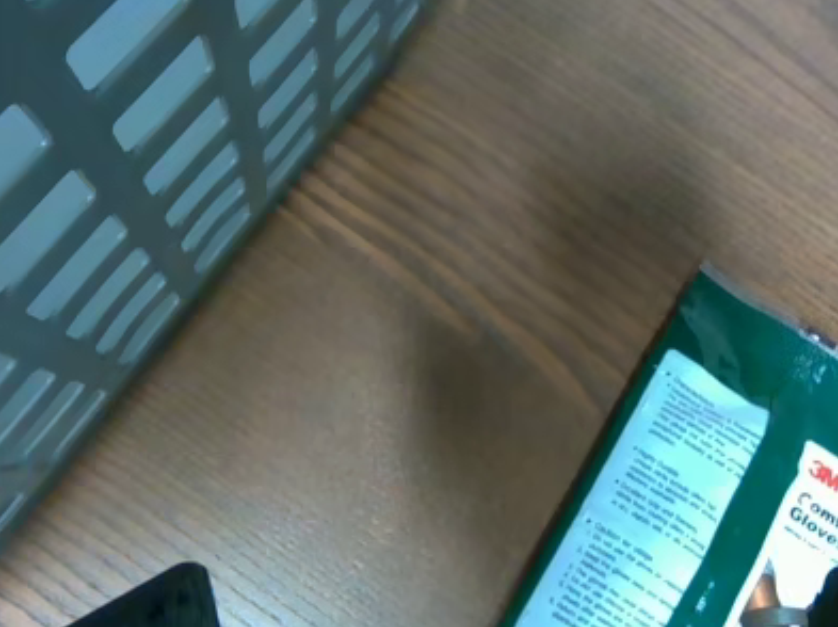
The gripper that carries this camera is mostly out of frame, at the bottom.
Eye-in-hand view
1. What's the lateral misalignment of the green packet at (764, 476) relative to the jaws?
right by 104 mm
2. How far away along the pointing direction is the green packet at (764, 476) from the gripper fingertips?
159 mm
